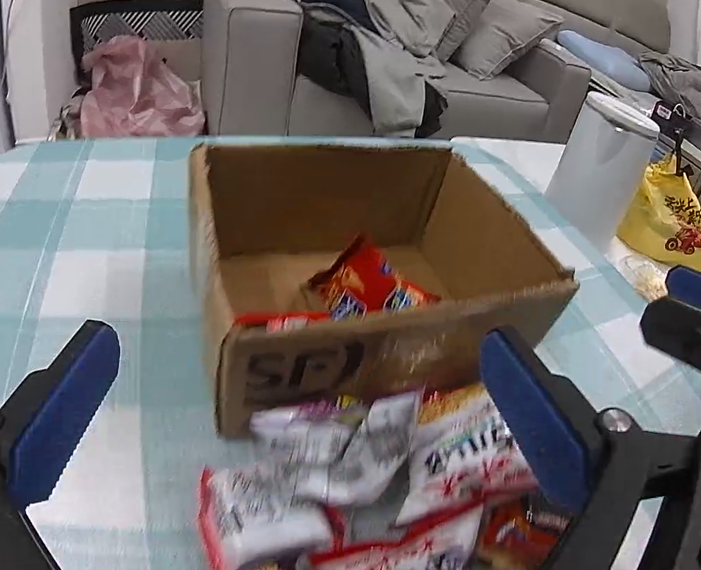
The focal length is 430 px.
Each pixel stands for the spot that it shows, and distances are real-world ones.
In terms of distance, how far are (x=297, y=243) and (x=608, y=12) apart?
298.2 centimetres

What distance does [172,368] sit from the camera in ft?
0.848

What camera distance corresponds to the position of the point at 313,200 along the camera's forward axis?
0.309 metres

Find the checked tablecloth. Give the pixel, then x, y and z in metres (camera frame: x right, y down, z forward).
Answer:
(64,209), at (-0.263, -0.060, 0.334)

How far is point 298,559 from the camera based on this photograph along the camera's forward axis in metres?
0.179

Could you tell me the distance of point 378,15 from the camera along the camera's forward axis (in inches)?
46.46

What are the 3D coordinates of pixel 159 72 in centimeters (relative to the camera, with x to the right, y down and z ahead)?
(-72.9, -79.6, 140.1)

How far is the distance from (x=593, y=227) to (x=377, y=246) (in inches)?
17.75

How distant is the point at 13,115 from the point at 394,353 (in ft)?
4.500

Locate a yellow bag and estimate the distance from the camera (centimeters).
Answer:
[670, 222], 63.4 centimeters

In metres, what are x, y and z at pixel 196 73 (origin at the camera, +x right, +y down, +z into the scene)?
(-0.626, -0.855, 1.546)

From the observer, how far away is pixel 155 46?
1403mm

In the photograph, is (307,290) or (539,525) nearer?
(539,525)

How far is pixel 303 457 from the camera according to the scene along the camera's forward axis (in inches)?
7.10

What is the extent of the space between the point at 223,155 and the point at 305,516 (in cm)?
21.9

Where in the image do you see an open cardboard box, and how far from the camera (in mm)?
(381, 363), 209 mm

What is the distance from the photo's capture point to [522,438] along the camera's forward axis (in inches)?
3.57

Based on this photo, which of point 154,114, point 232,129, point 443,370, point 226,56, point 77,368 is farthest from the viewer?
point 154,114

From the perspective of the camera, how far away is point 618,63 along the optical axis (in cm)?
172.2

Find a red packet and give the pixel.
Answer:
(281, 320)

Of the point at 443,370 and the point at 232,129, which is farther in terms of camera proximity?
the point at 232,129
